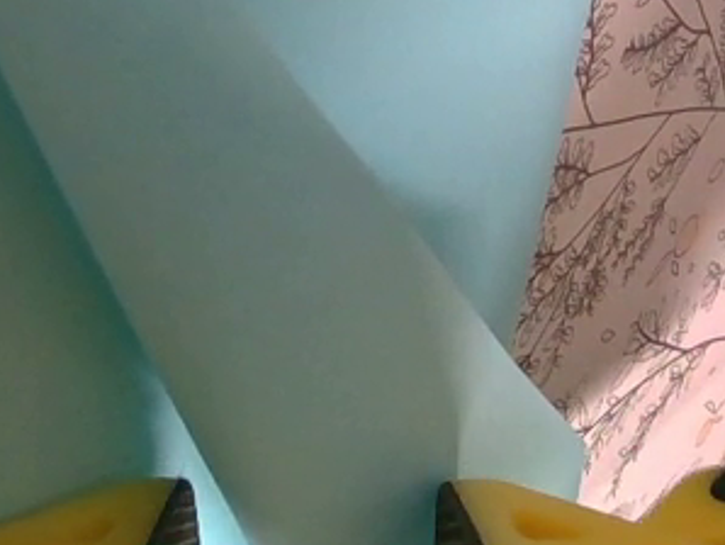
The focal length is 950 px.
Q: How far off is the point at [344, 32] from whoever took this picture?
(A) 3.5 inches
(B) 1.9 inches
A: A
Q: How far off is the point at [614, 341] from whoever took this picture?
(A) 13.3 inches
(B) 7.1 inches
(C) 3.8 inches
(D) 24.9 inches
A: B
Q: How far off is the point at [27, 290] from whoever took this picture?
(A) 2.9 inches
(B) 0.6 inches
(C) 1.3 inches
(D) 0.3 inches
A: A
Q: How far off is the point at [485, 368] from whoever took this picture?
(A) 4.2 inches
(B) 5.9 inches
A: A
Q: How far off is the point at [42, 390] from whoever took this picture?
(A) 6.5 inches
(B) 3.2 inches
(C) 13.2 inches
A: B
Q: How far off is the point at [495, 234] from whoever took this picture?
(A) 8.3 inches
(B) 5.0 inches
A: B
